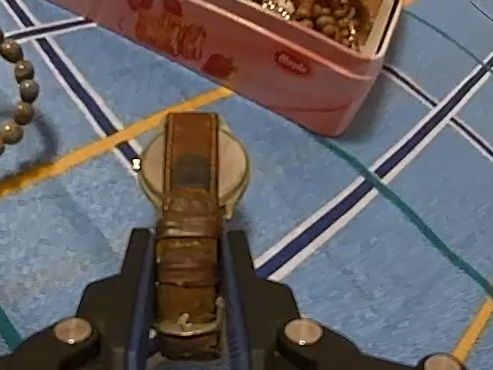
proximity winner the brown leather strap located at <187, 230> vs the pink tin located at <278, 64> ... The brown leather strap.
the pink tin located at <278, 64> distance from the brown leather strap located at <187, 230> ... 10 cm.
